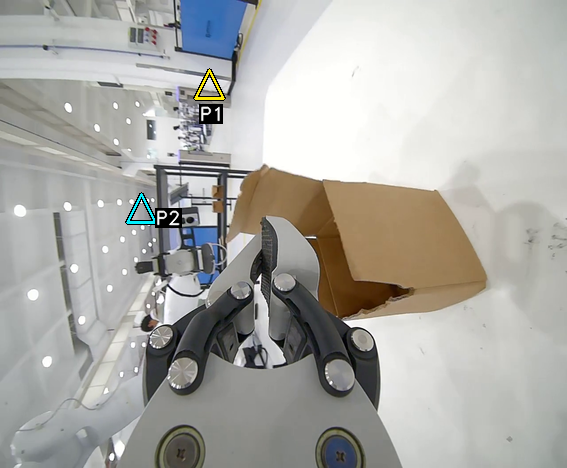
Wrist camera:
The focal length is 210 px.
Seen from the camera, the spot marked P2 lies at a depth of 5.7 metres.
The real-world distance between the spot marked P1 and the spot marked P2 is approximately 3.9 metres.
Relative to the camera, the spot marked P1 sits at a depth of 3.1 metres.
